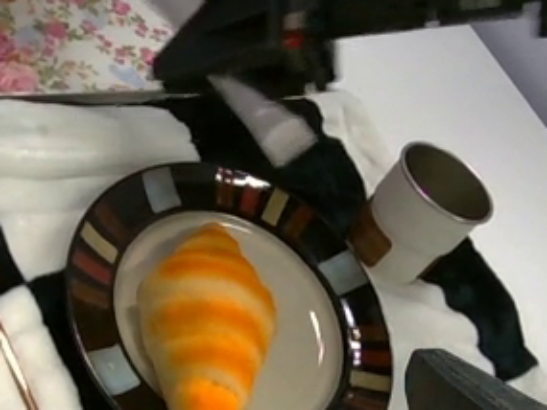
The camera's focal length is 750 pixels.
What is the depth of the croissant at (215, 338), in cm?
43.3
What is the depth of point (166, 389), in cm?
40.3
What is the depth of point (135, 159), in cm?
49.3
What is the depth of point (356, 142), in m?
0.626
